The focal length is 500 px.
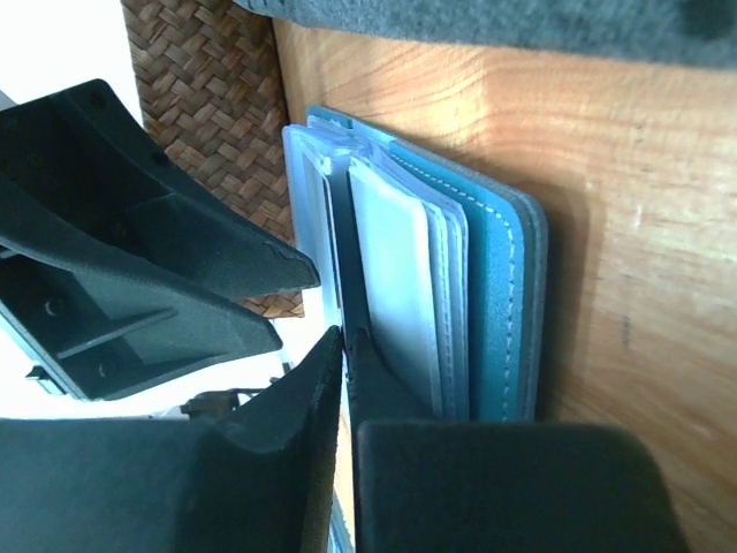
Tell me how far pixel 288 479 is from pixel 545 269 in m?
0.04

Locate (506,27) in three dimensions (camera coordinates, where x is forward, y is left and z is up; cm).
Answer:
(6.8, -1.9, 3.4)

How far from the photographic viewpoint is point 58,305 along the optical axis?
0.562ft

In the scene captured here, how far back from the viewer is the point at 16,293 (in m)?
0.16

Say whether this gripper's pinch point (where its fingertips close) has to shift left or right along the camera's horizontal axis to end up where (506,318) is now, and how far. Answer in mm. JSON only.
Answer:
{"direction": "right", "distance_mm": 28}

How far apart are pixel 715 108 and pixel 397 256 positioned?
6.7 centimetres

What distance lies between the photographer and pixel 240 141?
0.902 ft

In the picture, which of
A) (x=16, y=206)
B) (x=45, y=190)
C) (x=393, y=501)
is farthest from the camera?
(x=45, y=190)

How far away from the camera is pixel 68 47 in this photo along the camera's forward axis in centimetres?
73.0

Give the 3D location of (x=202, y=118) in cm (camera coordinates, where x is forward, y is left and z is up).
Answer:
(27.0, 9.2, 8.7)

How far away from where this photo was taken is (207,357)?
171 mm

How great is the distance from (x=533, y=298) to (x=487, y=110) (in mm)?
32

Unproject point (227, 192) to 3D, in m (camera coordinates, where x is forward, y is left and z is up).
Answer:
(0.274, 0.078, 0.046)

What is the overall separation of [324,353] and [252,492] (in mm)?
72

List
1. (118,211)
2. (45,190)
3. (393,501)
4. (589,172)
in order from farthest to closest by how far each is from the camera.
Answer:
1. (118,211)
2. (45,190)
3. (589,172)
4. (393,501)

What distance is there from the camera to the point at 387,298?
121 mm

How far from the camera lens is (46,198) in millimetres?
180

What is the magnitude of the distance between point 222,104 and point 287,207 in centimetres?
6.7

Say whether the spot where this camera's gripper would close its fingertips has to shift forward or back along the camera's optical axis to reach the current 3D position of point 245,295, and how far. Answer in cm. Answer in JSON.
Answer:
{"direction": "forward", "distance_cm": 5.9}

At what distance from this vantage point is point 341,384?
12.0 cm

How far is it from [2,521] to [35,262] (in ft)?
0.54

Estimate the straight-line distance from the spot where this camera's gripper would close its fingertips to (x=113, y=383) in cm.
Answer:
9.4

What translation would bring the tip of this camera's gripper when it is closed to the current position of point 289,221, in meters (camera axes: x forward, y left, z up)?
(0.132, 0.038, 0.050)

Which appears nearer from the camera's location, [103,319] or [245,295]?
[103,319]

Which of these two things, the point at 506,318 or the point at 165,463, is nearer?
the point at 165,463

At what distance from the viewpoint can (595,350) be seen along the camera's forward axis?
2.56 inches

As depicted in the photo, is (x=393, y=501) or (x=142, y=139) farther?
(x=142, y=139)
